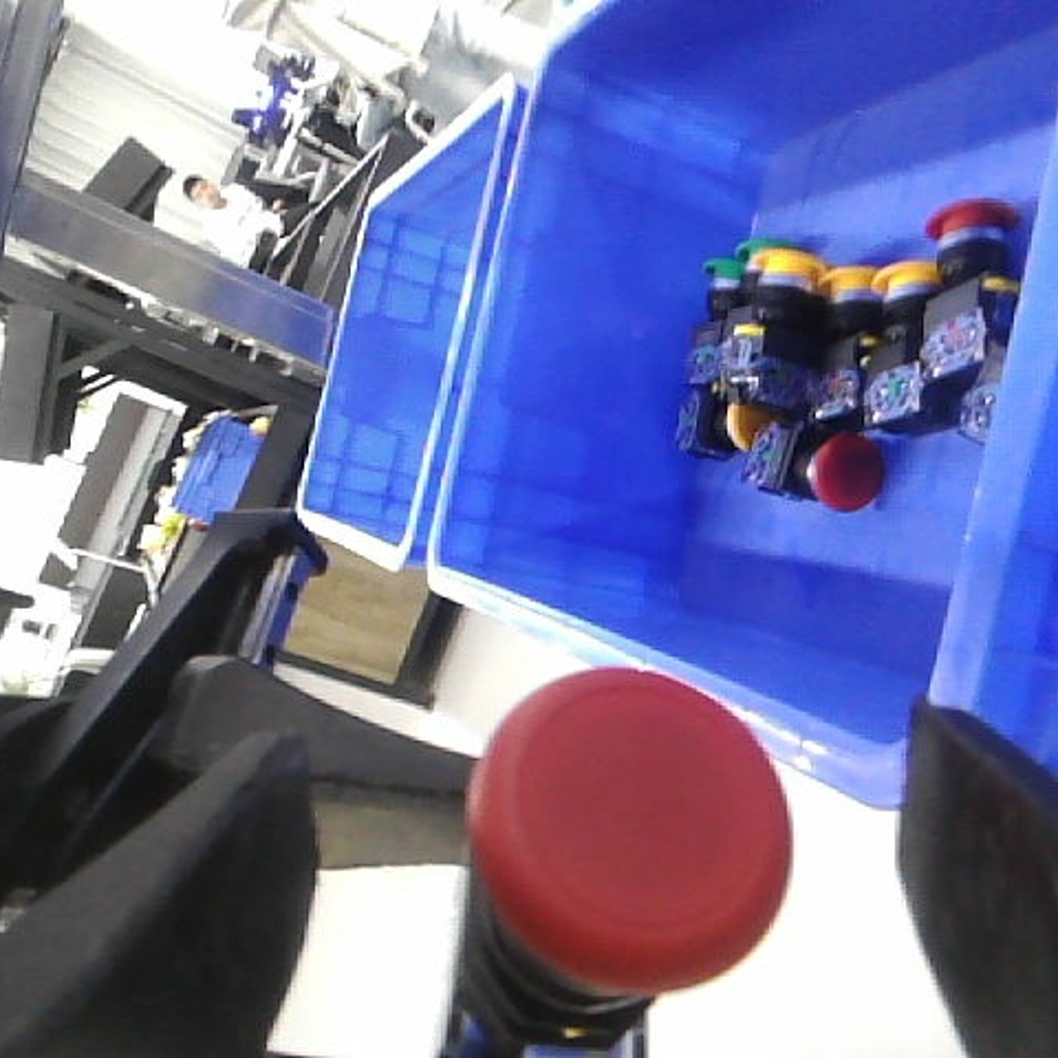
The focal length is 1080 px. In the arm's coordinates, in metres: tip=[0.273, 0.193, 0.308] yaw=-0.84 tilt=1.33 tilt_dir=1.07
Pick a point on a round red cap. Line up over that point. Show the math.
Round red cap: pixel (633, 829)
Going straight down, the gripper lands at: (667, 822)
Offset right in the image: about -0.003 m
Offset up in the image: about 0.000 m
Image right, in the arm's axes = (cos(yaw), sin(yaw)) = (cos(-0.84), sin(-0.84)) = (0.667, -0.745)
Image up, in the arm's axes = (-sin(yaw), cos(yaw)) = (0.745, 0.667)
Move = offset right * image right + offset up * image up = -0.003 * (0.667, -0.745) + 0.000 * (0.745, 0.667) = (-0.002, 0.002) m
Goal = tip + move = (0.273, 0.193) + (-0.002, 0.002) = (0.271, 0.195) m
Distance to move = sqrt((-0.002)^2 + 0.002^2) = 0.003 m
Already lined up (within 0.02 m)? 0.003 < 0.02, so yes
